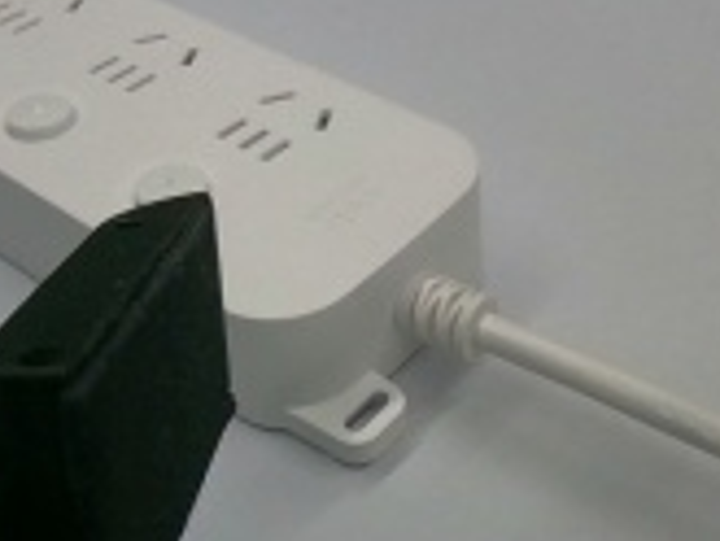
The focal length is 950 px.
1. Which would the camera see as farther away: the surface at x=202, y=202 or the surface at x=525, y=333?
The surface at x=525, y=333
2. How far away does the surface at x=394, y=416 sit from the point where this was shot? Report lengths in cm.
17.6 centimeters
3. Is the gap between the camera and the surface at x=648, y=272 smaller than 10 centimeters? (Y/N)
N
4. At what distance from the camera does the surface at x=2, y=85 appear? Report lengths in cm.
22.7 centimeters
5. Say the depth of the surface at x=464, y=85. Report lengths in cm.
27.2 centimeters
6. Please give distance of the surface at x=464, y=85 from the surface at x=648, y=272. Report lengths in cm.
8.8 centimeters
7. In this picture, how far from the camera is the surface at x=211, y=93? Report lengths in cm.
22.0 centimeters
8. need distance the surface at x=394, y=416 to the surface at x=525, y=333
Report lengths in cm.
2.9 centimeters
